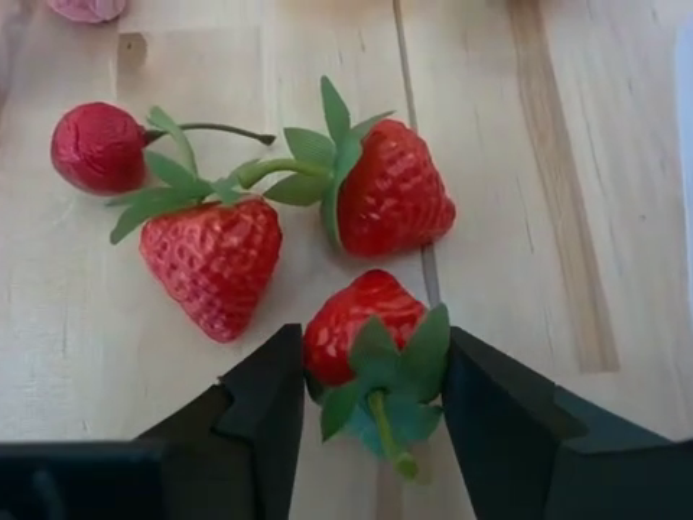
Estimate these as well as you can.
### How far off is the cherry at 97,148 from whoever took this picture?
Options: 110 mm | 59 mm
110 mm

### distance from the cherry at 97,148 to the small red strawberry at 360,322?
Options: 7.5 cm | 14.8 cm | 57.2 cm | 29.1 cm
7.5 cm

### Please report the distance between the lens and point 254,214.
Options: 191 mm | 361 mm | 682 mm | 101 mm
101 mm

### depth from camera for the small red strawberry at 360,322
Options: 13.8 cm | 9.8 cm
9.8 cm

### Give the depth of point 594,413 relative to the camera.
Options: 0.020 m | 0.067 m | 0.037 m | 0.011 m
0.067 m

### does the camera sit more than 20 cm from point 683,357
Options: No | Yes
No

